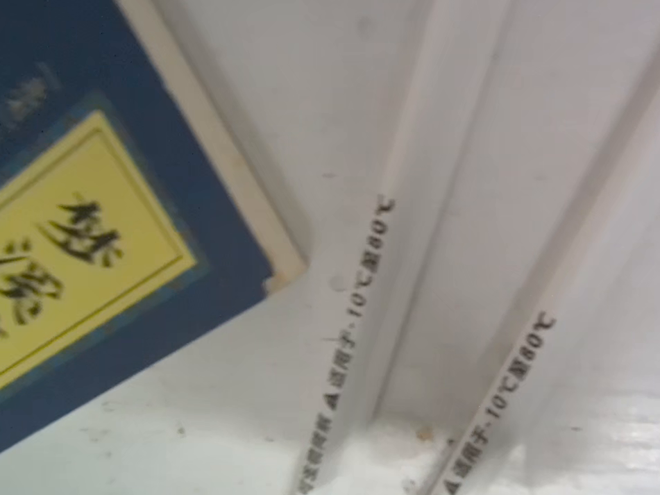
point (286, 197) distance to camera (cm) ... 10.1
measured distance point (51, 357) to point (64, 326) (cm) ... 0.9
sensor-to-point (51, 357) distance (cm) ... 11.8
